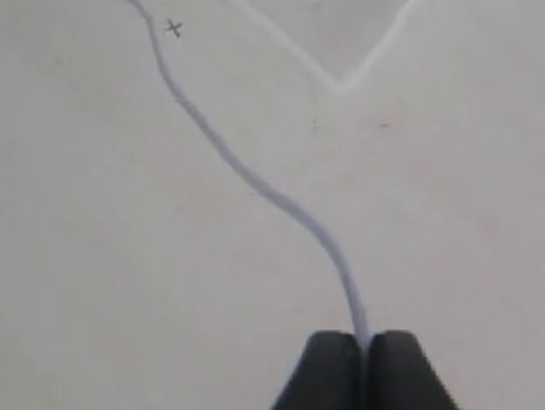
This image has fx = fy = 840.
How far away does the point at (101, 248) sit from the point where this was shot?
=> Approx. 0.390 meters
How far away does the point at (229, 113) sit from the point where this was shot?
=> Approx. 0.391 meters
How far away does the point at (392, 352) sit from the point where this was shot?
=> Approx. 0.109 meters
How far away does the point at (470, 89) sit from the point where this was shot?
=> Approx. 0.390 meters
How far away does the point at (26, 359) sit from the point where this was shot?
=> Approx. 0.388 meters
